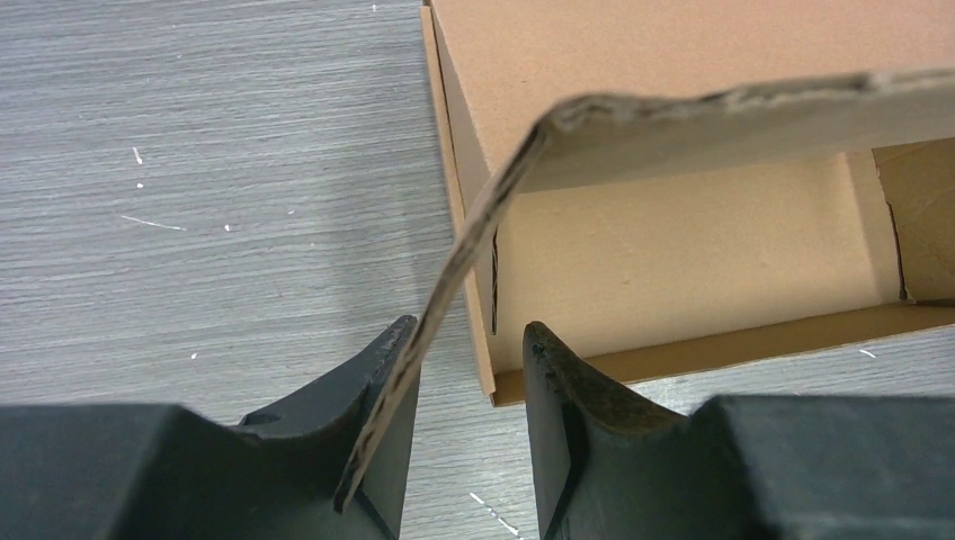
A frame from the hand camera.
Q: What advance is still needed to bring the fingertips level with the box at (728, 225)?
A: approx. 11.9 centimeters
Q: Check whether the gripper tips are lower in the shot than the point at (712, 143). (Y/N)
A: Y
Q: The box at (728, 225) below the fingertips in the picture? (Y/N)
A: N
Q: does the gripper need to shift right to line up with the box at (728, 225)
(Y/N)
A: Y
